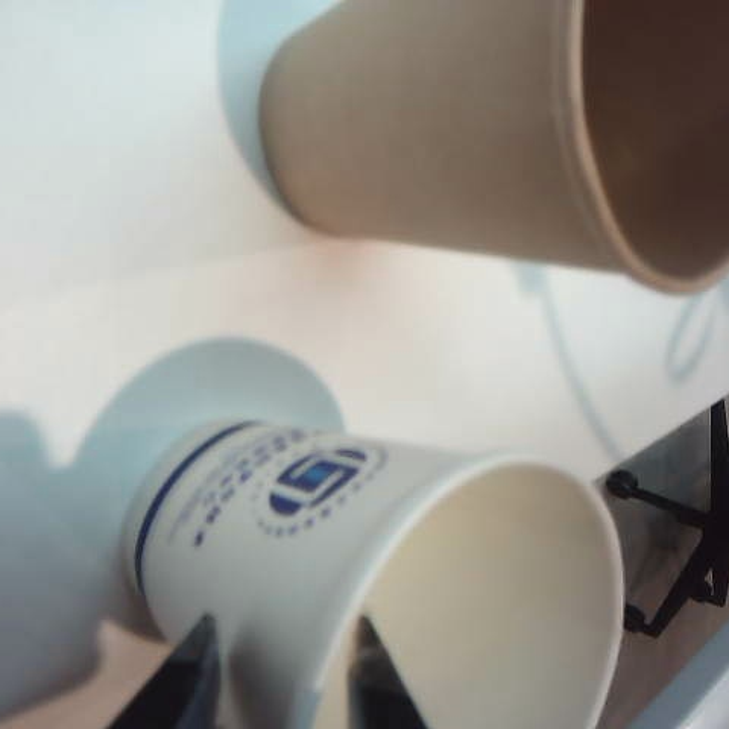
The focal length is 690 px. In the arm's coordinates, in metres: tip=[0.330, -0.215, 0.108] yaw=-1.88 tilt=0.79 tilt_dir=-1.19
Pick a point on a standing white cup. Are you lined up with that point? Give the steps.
Standing white cup: at (371, 564)
Going straight down, the gripper lands at: (285, 642)
Error right in the image: about 0.008 m
Error up in the image: about 0.011 m
Image right, in the arm's axes = (cos(yaw), sin(yaw)) = (cos(-1.88), sin(-1.88)) = (-0.304, -0.953)
Image up, in the arm's axes = (-sin(yaw), cos(yaw)) = (0.953, -0.304)
Move = error right * image right + error up * image up = 0.008 * (-0.304, -0.953) + 0.011 * (0.953, -0.304) = (0.008, -0.011) m
New position = tip + move = (0.330, -0.215) + (0.008, -0.011) = (0.338, -0.226) m
Length of the move = sqrt(0.008^2 + (-0.011)^2) = 0.014 m
Lined up (within 0.02 m)? 0.014 < 0.02, so yes
